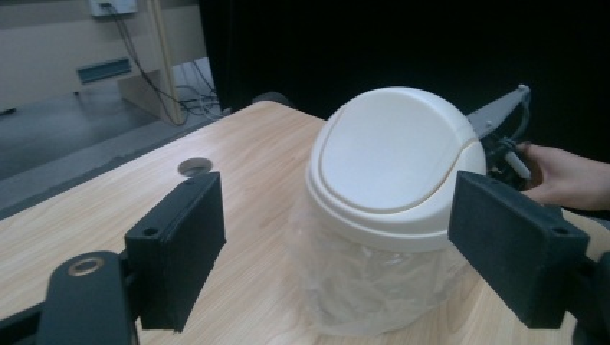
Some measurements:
Point (269, 201) to the bin at (393, 154), how far? Answer: That's roughly 0.232 metres.
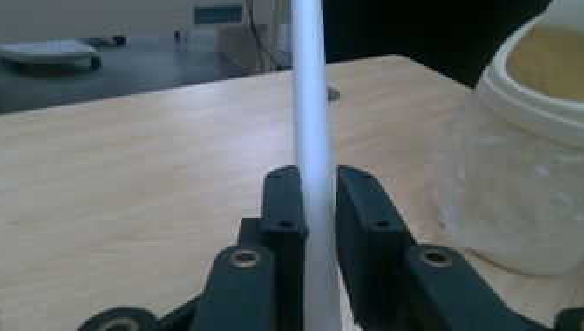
Point (285, 180) to the white tube at (312, 126), how far? Answer: That's roughly 0.025 metres.
